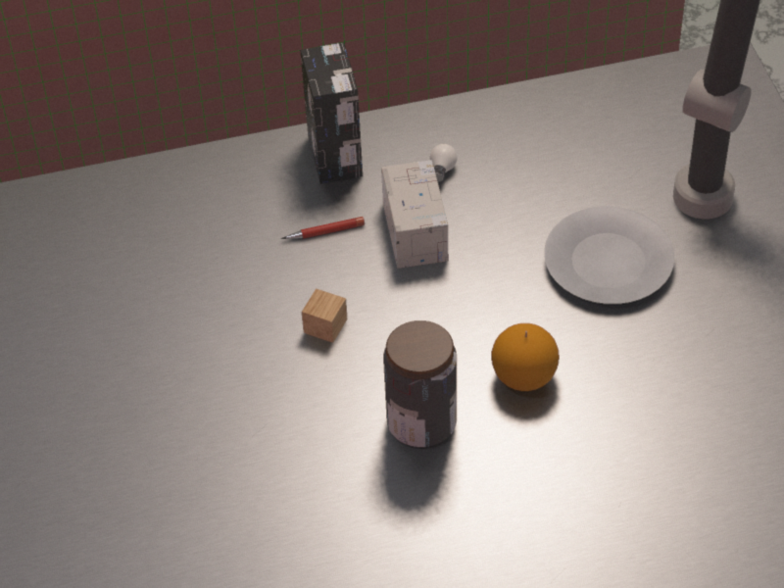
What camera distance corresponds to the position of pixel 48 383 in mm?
2305

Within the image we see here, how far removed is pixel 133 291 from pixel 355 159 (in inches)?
13.76

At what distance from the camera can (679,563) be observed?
2.109 m

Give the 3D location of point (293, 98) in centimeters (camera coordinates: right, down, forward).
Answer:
(-15.5, -30.8, 290.8)

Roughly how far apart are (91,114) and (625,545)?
1.160m

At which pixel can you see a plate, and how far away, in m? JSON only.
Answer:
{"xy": [609, 255], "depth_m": 2.410}

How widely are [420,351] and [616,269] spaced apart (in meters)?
0.379

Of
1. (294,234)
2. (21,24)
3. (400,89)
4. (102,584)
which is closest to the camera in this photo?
(102,584)

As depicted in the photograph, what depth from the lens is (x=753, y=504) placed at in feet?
7.083

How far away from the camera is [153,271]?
242.0 centimetres

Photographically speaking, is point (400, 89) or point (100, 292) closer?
point (100, 292)

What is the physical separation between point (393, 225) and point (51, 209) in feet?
1.572

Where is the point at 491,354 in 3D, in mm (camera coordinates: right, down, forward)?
(122, 74, 2258)

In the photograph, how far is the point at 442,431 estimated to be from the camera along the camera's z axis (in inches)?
86.93

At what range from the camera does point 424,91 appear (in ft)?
9.732

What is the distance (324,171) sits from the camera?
249.7 centimetres

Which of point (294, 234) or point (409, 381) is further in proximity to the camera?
point (294, 234)

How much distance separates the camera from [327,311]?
7.587 feet
